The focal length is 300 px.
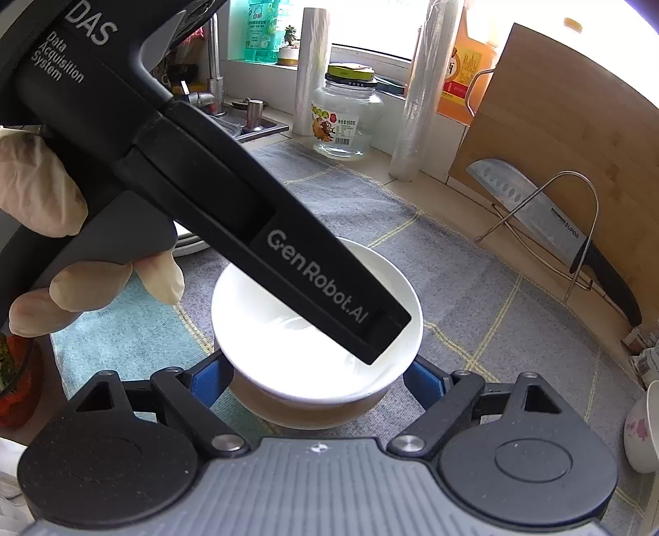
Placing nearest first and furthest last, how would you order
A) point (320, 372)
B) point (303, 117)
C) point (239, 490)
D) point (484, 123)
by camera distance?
point (239, 490)
point (320, 372)
point (484, 123)
point (303, 117)

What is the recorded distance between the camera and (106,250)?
0.091 m

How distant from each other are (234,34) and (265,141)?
1.471 feet

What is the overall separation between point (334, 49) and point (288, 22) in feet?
0.477

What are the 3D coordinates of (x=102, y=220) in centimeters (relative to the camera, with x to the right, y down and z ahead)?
(-7.2, -2.0, 8.2)

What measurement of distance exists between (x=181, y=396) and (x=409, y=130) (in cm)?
43.8

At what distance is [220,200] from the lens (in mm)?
56

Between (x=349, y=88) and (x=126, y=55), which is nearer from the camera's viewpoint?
(x=126, y=55)

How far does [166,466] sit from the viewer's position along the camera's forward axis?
0.043m

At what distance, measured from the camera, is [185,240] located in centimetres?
25.1

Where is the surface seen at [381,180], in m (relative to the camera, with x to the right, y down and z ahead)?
(0.094, -0.152, 0.436)

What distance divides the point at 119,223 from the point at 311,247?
0.072 m

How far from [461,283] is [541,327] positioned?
110mm

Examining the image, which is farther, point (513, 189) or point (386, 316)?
point (513, 189)

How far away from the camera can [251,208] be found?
59 mm

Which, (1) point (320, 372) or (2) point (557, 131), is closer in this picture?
(1) point (320, 372)

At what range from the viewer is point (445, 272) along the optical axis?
30.7 centimetres

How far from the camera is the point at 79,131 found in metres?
0.051

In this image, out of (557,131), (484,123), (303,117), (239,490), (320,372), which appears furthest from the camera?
(303,117)

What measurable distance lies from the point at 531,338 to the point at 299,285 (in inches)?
11.82

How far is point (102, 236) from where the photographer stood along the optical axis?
86 millimetres

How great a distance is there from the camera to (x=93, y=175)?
0.222 ft

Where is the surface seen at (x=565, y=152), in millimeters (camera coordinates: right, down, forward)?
(291, -152, 248)
